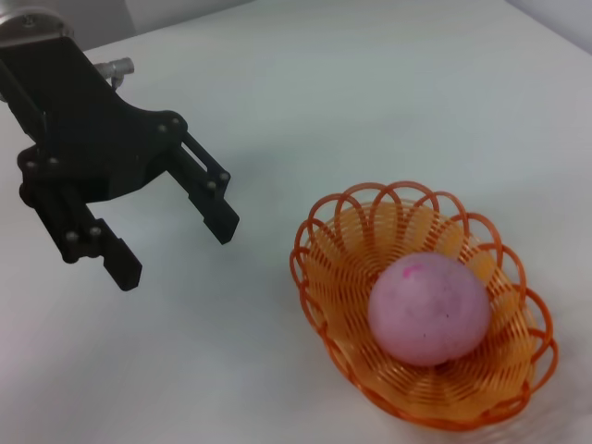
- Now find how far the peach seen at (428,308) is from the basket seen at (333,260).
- ~0.09 meters
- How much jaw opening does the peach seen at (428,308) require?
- ~0.06 meters
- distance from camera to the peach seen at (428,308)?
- ~0.30 meters
